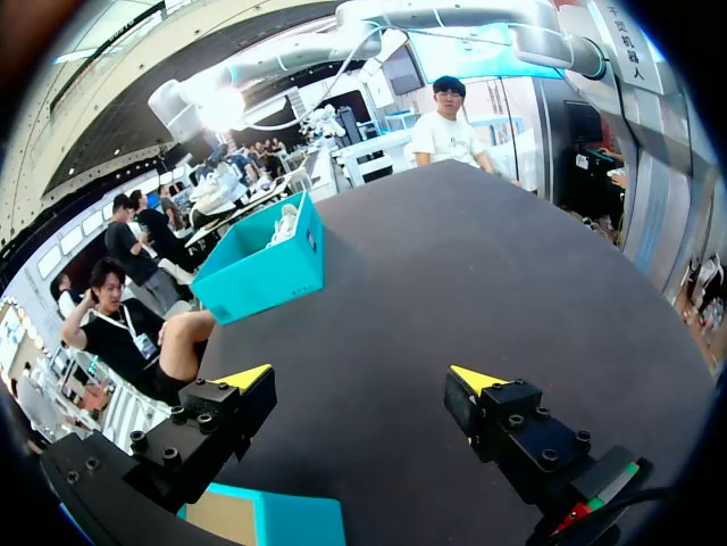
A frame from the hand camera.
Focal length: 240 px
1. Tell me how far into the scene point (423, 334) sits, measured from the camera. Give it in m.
It's roughly 0.350 meters from the lens.
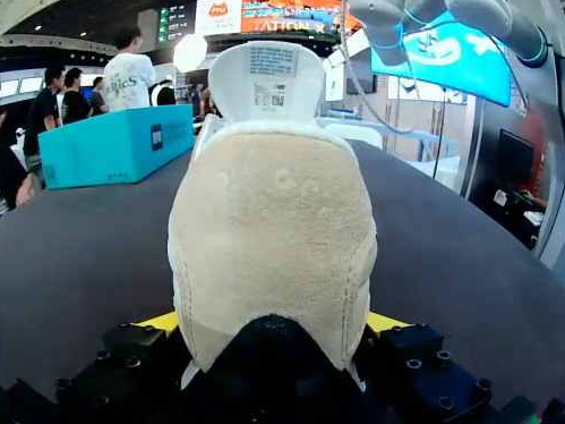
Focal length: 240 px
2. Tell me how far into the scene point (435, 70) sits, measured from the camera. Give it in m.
It's roughly 1.136 meters from the lens.
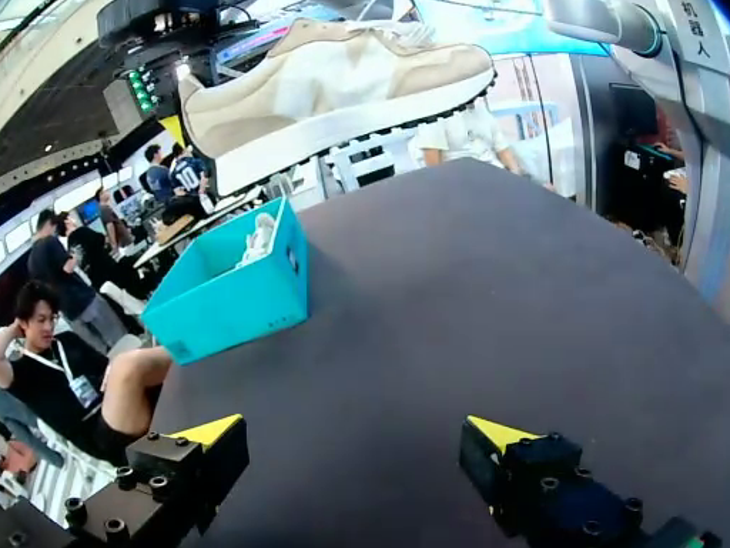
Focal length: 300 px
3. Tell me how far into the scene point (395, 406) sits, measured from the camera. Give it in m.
It's roughly 0.325 meters from the lens.
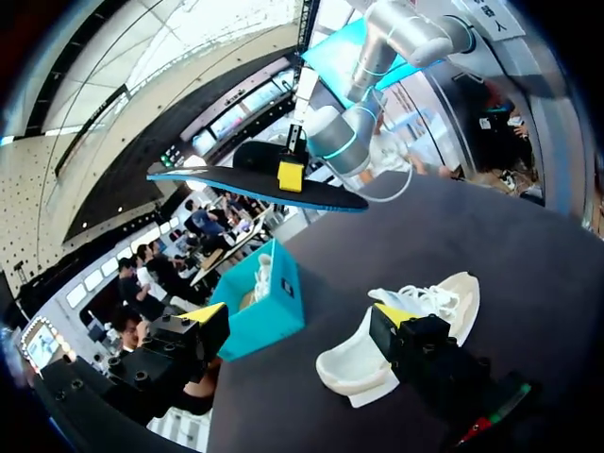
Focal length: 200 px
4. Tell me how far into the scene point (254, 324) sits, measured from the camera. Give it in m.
It's roughly 0.451 meters from the lens.
